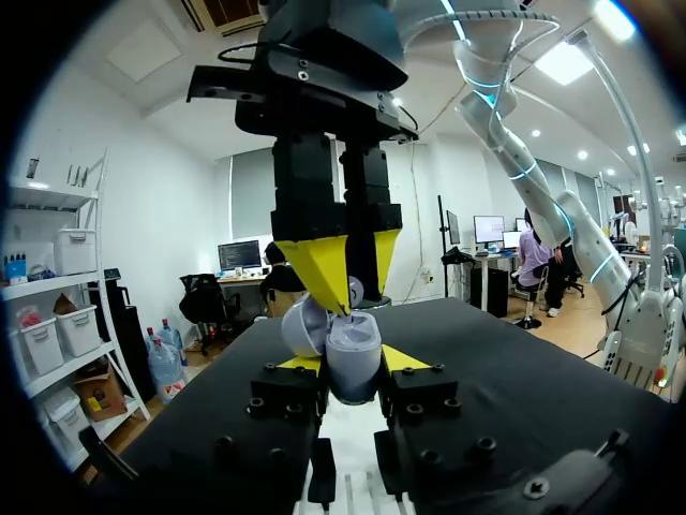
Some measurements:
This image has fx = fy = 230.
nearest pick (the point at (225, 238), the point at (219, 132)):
The point at (219, 132)
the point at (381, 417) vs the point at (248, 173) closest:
The point at (381, 417)
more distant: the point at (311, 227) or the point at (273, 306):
The point at (273, 306)
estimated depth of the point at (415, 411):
6cm
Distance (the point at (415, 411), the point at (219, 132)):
299cm
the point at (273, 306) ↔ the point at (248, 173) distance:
216cm
